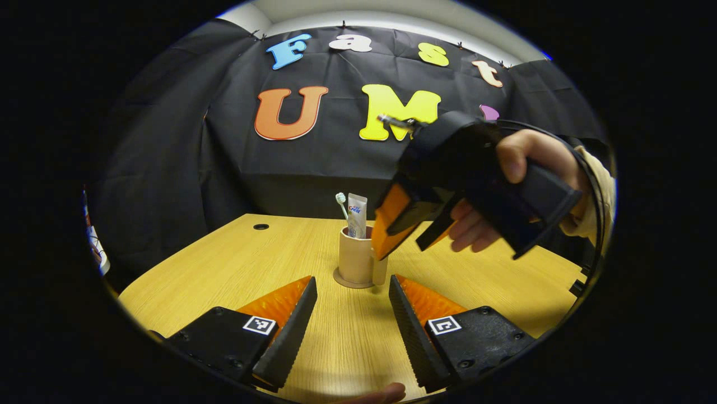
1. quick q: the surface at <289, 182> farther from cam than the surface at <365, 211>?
Yes
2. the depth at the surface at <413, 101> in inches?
Approx. 22.8 in
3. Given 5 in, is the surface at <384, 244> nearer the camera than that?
No
